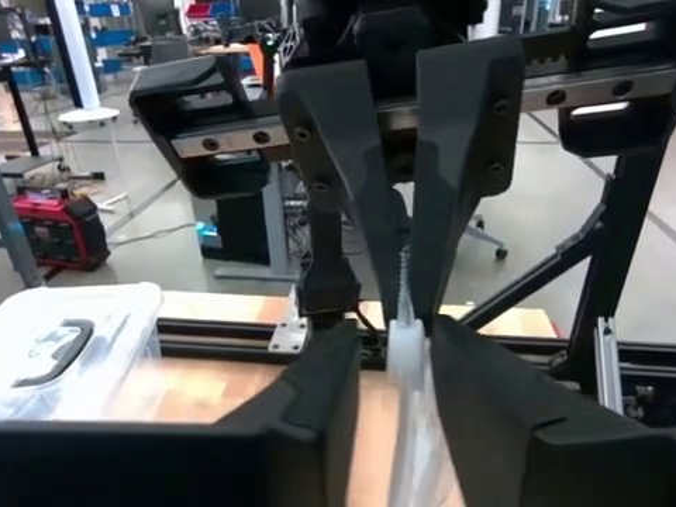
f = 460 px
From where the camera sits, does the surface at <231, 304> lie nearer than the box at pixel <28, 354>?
nope
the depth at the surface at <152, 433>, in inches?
1.4 in
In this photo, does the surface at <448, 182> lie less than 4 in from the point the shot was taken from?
nope
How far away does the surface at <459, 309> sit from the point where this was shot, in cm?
78.0 cm
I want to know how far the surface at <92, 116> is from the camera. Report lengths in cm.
303.9 cm
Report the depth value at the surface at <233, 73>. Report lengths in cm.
15.4 cm
